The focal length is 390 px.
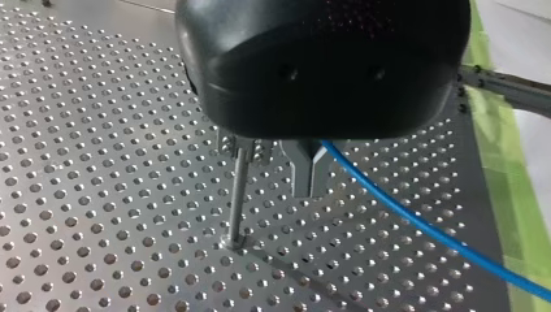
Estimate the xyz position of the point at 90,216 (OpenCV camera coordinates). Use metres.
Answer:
(-0.147, 0.037, 0.308)

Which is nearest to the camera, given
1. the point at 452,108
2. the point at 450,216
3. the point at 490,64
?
the point at 450,216

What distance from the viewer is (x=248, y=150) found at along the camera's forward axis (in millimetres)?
222

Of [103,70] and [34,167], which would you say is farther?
[103,70]

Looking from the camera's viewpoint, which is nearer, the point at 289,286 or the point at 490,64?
the point at 289,286

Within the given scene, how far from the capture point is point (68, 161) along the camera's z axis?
334 millimetres

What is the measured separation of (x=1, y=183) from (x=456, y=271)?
369mm

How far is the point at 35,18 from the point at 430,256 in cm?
47.9

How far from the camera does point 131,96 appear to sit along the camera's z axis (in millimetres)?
390

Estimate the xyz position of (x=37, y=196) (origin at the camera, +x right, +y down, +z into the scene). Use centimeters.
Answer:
(-18.8, 2.2, 30.7)

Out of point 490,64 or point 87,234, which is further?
point 490,64

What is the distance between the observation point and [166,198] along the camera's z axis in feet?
1.076

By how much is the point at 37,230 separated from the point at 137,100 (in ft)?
0.503

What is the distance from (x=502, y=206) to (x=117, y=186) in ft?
1.145

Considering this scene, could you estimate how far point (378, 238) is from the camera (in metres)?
0.332

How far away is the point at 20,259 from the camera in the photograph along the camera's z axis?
27.7 cm

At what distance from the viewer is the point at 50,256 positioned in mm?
280

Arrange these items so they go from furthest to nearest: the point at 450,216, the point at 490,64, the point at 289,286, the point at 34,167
the point at 490,64 → the point at 450,216 → the point at 34,167 → the point at 289,286

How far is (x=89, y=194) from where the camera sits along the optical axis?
1.034ft

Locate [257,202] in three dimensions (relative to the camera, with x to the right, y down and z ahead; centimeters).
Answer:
(-1.9, 2.9, 33.5)

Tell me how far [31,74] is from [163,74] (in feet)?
0.405

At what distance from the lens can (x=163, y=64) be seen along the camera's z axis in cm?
42.8

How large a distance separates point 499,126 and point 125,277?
0.411m
